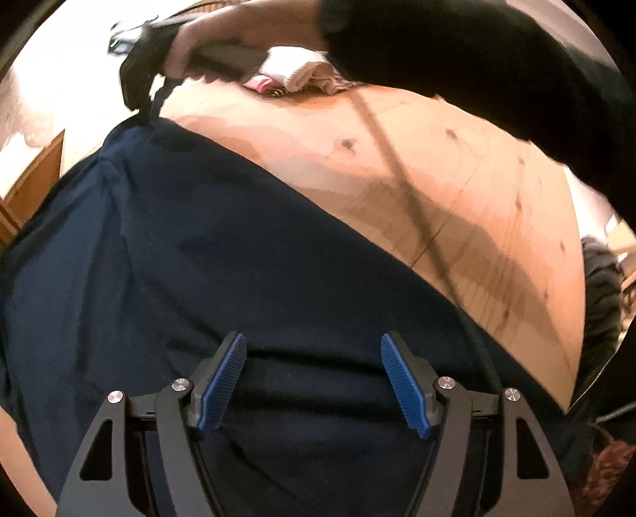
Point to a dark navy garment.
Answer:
[206, 270]

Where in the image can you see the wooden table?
(437, 158)

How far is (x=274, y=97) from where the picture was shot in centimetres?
31.8
